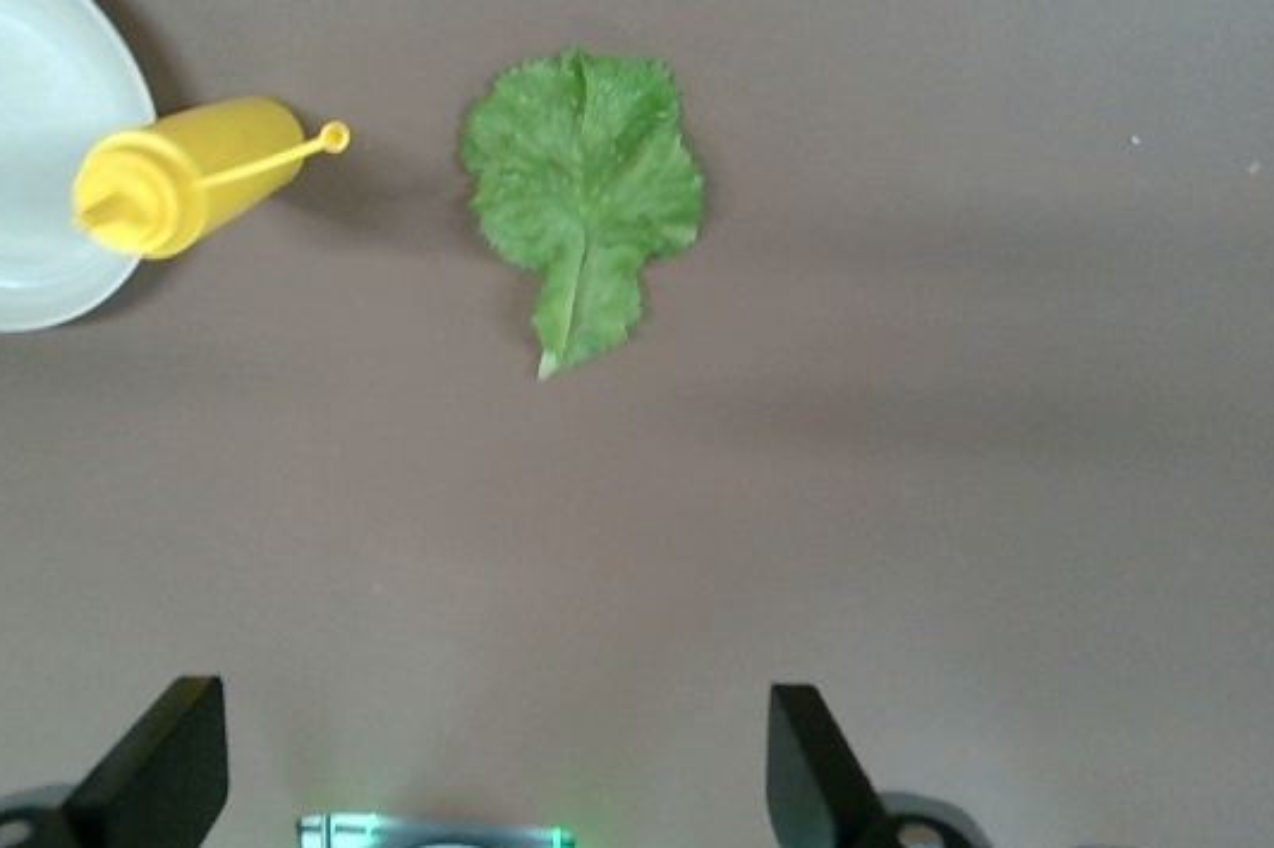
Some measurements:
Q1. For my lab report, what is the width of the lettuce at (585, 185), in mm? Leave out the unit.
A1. 110

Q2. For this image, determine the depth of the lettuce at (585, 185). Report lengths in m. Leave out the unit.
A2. 0.458

